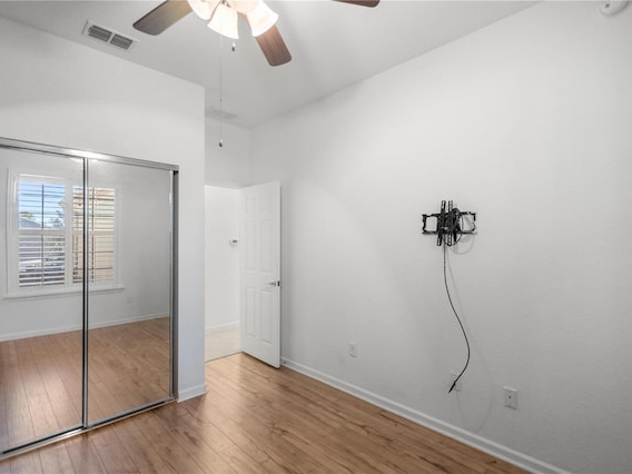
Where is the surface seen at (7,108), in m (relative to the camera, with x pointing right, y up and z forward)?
(-2.09, 0.87, 2.23)

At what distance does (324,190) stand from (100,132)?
201 cm

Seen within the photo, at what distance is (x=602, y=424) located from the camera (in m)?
1.86

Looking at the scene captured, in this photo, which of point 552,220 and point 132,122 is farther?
point 132,122

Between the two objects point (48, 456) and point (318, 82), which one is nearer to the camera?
point (48, 456)

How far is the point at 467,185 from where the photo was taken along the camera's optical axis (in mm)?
2407

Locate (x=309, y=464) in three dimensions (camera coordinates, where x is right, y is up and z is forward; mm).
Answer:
(-41, -1502, 2163)

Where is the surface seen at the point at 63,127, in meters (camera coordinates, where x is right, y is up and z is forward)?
(-1.88, 0.82, 2.45)

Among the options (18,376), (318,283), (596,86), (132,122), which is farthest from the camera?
(318,283)

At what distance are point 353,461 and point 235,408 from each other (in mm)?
1156

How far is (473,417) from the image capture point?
2350mm

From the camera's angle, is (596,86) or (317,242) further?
(317,242)

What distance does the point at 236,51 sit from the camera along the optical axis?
103 inches

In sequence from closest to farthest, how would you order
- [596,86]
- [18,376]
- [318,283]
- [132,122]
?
1. [596,86]
2. [18,376]
3. [132,122]
4. [318,283]

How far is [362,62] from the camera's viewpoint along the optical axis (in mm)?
2776

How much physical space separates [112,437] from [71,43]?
297cm

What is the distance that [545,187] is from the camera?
6.76 ft

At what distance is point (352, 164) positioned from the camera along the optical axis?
319 centimetres

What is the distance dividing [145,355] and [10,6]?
8.79 feet

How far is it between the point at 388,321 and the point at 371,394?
72 cm

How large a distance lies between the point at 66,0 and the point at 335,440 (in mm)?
3475

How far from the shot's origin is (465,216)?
2415mm

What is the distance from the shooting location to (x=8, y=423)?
7.32 ft
